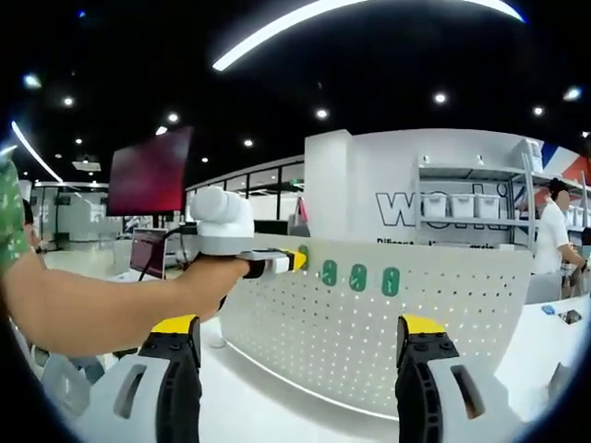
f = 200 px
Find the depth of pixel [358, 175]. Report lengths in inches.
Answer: 107.0 inches.
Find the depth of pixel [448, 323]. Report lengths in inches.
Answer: 7.9 inches.
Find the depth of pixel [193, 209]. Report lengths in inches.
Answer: 7.6 inches.
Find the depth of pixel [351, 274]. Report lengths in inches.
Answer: 11.7 inches.
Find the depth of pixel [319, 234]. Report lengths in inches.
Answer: 109.3 inches.
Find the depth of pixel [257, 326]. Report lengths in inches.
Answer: 17.2 inches.
